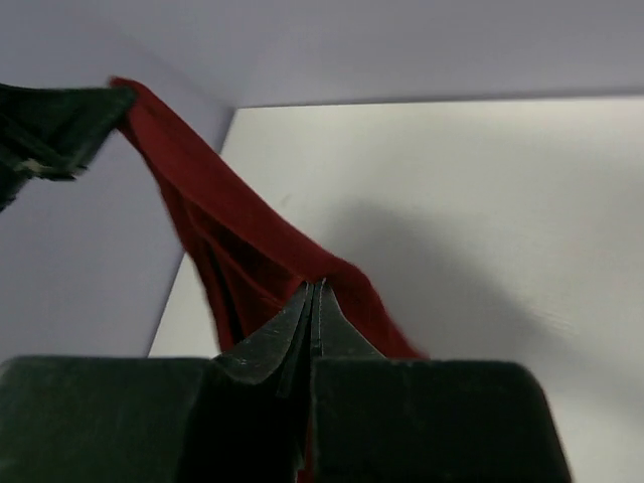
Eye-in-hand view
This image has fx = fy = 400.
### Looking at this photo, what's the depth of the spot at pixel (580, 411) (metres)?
The camera is 0.341 metres from the spot at pixel (580, 411).

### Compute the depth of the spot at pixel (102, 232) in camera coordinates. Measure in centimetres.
Its depth is about 70.3 centimetres.

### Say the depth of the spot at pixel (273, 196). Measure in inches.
Maybe 26.8 inches.

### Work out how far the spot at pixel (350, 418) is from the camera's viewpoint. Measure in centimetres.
Roughly 3.1 centimetres.

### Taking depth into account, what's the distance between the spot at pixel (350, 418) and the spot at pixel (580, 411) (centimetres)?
It's about 40.1 centimetres.

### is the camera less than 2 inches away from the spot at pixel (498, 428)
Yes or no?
yes

